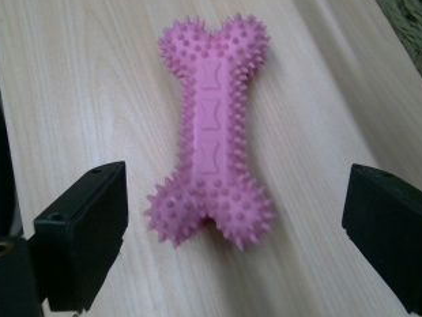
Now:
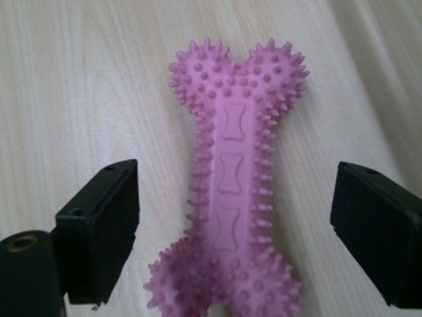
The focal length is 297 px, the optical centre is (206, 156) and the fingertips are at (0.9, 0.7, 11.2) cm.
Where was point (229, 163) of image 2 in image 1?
[208, 107]
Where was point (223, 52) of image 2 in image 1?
[200, 24]
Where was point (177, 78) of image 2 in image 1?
[164, 47]
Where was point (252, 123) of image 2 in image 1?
[226, 75]
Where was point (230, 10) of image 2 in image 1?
[207, 0]
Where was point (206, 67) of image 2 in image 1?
[187, 36]
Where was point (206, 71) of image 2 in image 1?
[187, 39]
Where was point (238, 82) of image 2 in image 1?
[213, 46]
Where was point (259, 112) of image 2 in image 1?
[231, 67]
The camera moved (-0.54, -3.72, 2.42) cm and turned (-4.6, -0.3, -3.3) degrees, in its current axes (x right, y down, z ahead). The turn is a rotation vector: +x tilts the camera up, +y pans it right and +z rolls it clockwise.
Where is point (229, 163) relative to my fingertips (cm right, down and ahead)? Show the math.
Match in image 1: (208, 107)
Lens distortion: small
Corrected for the turn = (208, 107) rotated by (4.6, 0.3, 3.3) degrees = (213, 82)
Disparity in y = 82 - 163 = -81 px
Pixels from centre = 82 - 156 = -74 px
Depth = (focal length · move down - pixels from centre · move ahead) / disparity = (297 · (-3.72) - (-74) · 2.42) / (-81) = (-1104.84 - (-179.08)) / (-81) = -925.76 / (-81) = 11.4 cm
Right of the camera = (x - centre x) · depth / focal length = (229 - 206) · 11.4 / 297 = 0.9 cm
Down from the camera = (y - centre y) · depth / focal length = (163 - 156) · 11.4 / 297 = 0.3 cm
Offset = (right, down, depth) - fingertips = (0.9, 0.3, 11.4) - (0.9, 0.7, 11.2) = (0.0, -0.4, 0.2) cm
Between the fingers? yes
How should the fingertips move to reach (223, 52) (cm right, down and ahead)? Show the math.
Match in image 1: (200, 24)
Lens distortion: small
Corrected for the turn = (200, 24) rotated by (4.6, 0.3, 3.3) degrees = (210, -6)
Disparity in y = -6 - 52 = -58 px
Pixels from centre = -6 - 156 = -162 px
Depth = (focal length · move down - pixels from centre · move ahead) / disparity = (297 · (-3.72) - (-162) · 2.42) / (-58) = (-1104.84 - (-392.04)) / (-58) = -712.8 / (-58) = 12.3 cm
Right of the camera = (x - centre x) · depth / focal length = (223 - 206) · 12.3 / 297 = 0.7 cm
Down from the camera = (y - centre y) · depth / focal length = (52 - 156) · 12.3 / 297 = -4.3 cm
Offset = (right, down, depth) - fingertips = (0.7, -4.3, 12.3) - (0.9, 0.7, 11.2) = (-0.2, -5.0, 1.1) cm
Between the fingers? no
